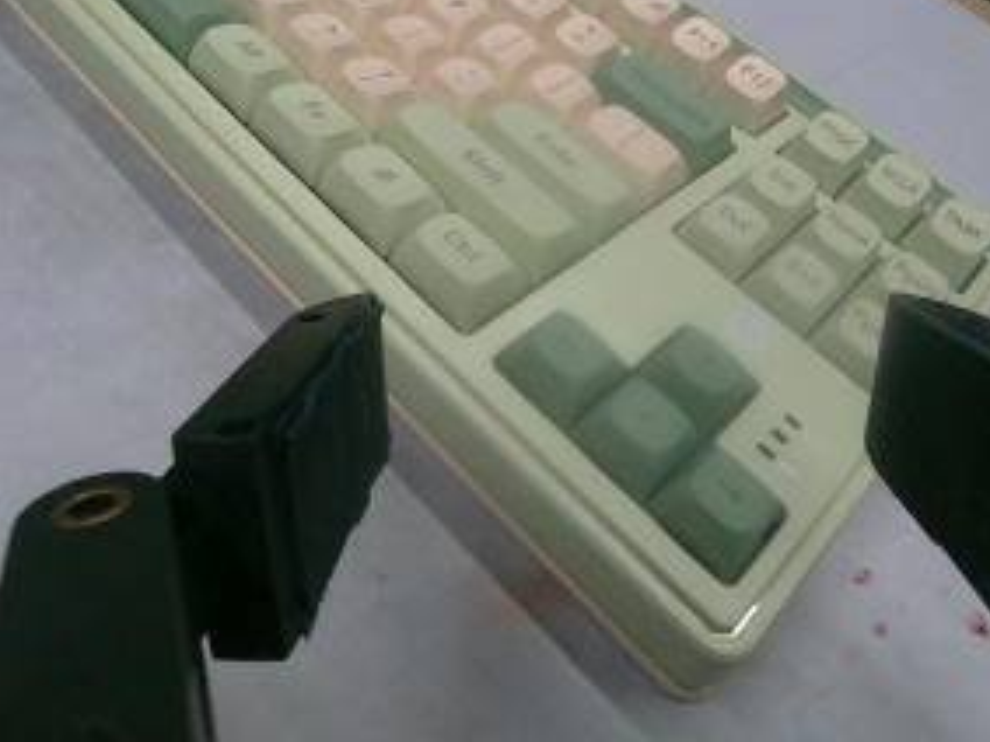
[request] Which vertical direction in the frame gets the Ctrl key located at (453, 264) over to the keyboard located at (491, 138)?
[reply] Up
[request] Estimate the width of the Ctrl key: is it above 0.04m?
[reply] No
